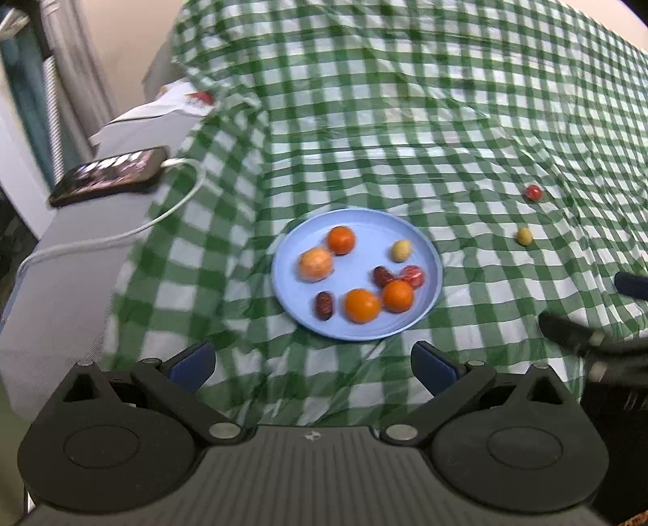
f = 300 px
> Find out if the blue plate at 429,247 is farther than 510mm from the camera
No.
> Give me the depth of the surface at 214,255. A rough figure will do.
31cm.
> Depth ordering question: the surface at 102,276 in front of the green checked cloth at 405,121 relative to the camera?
Yes.
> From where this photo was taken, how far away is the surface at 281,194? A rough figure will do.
48cm.
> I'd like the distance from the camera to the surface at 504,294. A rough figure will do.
33cm.
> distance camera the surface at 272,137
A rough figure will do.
59cm.
